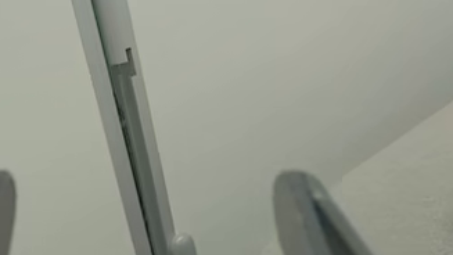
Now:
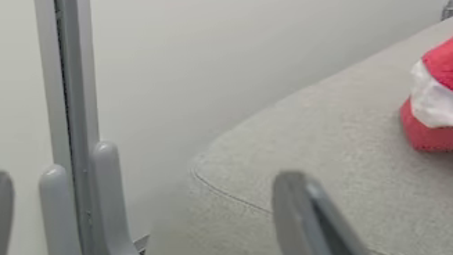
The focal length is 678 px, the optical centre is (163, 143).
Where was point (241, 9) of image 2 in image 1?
[291, 92]
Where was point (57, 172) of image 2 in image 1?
out of view
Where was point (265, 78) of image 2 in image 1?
[324, 148]
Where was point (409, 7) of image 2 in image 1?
out of view
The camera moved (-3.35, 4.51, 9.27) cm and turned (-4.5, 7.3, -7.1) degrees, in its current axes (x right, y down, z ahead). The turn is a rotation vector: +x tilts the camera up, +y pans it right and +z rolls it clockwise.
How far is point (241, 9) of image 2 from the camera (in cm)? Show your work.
In image 1: (291, 92)
Lens distortion: small
Without the rotation = (291, 92) rotated by (4.5, -7.3, 7.1) degrees = (213, 50)
Disparity in y = 50 − 9 = 41 px
Pixels from centre = 50 − 143 = -93 px
Depth = (focal length × move down − pixels from centre × move ahead) ÷ disparity = (678 × 4.51 − (-93) × 9.27) ÷ 41 = (3057.78 − (-862.11)) ÷ 41 = 3919.89 ÷ 41 = 95.6 cm
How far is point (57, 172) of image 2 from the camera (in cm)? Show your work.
In image 1: out of view, so can't triangulate
Depth ≈ 76.0 cm
